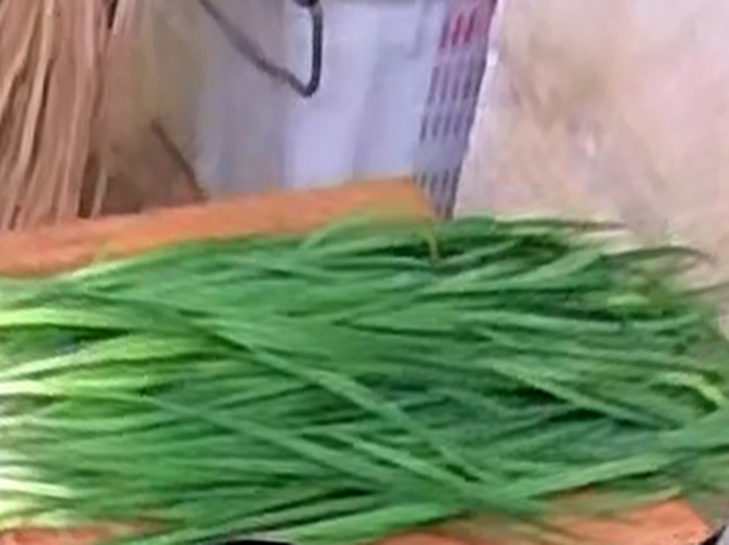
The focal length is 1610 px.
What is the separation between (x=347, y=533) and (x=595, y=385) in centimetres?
16.0

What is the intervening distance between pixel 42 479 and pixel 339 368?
0.502 feet

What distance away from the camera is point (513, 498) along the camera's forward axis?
0.787 metres

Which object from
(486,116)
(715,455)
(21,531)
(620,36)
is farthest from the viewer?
(486,116)

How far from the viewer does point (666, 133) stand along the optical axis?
3.366ft

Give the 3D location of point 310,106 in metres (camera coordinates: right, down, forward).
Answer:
(-0.041, -0.125, 1.229)

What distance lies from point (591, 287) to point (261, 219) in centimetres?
19.8

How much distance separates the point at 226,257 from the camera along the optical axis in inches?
31.23

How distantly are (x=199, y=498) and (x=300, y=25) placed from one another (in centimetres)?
47.8

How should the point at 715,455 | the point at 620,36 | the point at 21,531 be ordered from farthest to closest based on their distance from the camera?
the point at 620,36
the point at 715,455
the point at 21,531

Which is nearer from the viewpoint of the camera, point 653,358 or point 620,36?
point 653,358

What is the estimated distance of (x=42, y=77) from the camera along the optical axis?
110.2 cm

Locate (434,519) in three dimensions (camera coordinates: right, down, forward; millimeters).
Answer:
(34, 118, 768)

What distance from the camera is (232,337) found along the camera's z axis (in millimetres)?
764

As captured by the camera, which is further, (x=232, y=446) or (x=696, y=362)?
(x=696, y=362)

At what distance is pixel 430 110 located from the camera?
1.251 metres

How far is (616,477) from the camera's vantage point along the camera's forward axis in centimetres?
81.2

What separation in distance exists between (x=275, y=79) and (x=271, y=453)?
48.3cm

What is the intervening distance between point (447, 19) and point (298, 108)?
137 mm

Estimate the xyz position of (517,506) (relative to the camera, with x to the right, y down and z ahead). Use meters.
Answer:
(0.075, 0.115, 0.786)

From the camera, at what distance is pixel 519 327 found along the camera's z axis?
82.7 cm

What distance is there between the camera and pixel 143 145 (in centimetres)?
152.2

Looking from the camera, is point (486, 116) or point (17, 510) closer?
point (17, 510)
